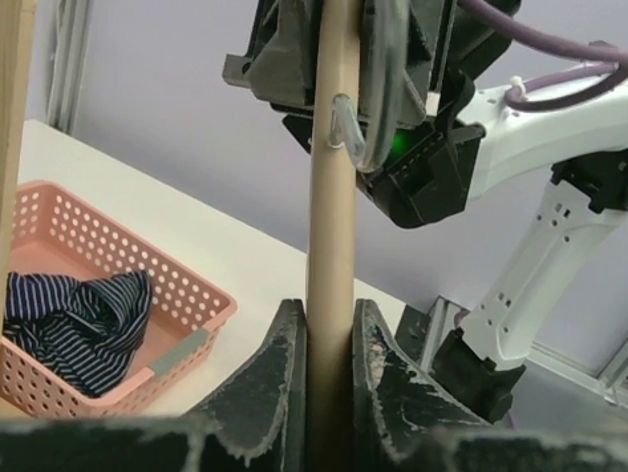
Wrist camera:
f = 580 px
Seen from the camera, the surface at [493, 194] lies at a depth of 85.7 cm.
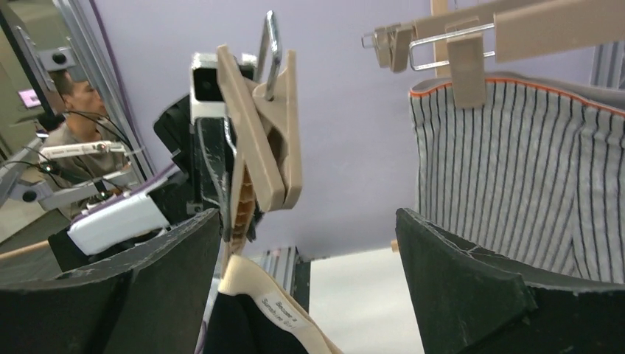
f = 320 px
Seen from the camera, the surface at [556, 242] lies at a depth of 29.7 cm.
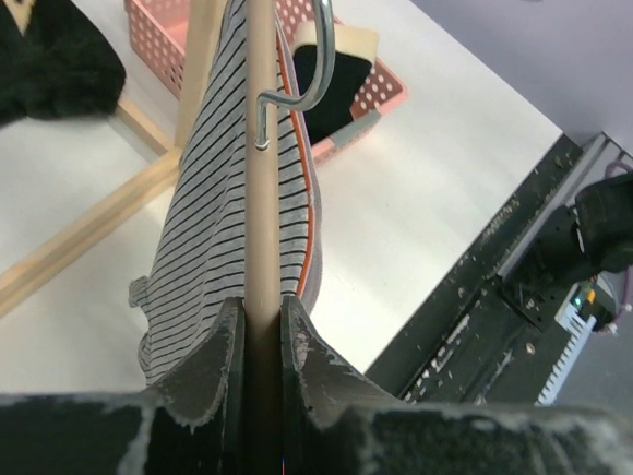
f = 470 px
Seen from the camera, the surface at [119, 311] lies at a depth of 42.3 cm.
